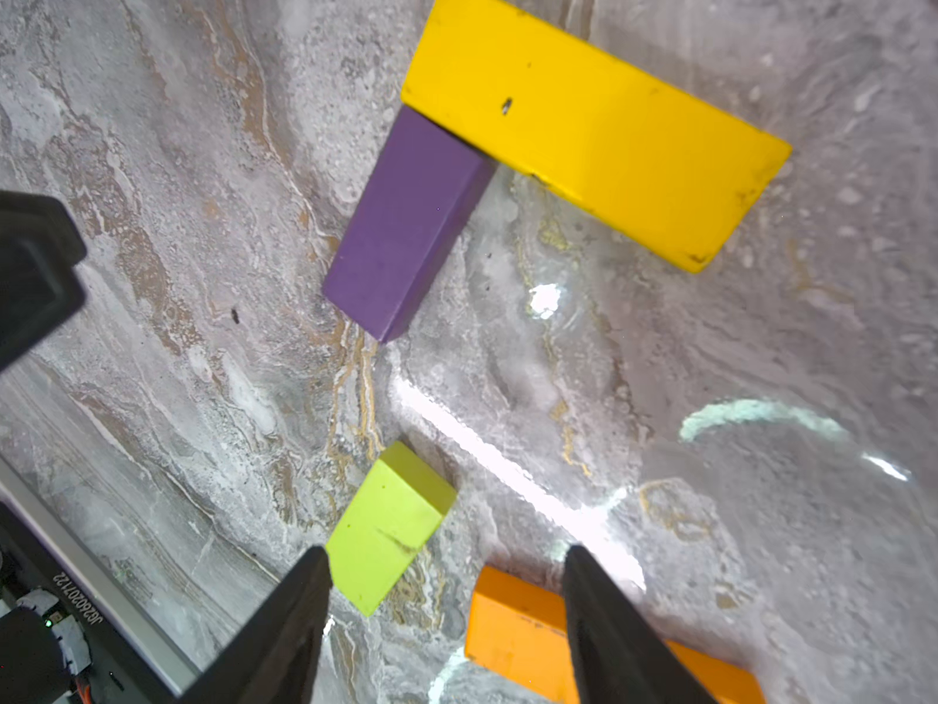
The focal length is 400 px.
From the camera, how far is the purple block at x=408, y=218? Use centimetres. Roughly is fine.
The purple block at x=408, y=218 sits about 12 cm away.

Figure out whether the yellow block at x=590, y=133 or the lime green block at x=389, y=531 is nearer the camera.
The yellow block is closer.

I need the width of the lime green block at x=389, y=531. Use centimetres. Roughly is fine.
3 cm or so.

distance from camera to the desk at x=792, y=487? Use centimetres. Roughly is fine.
Roughly 11 cm.

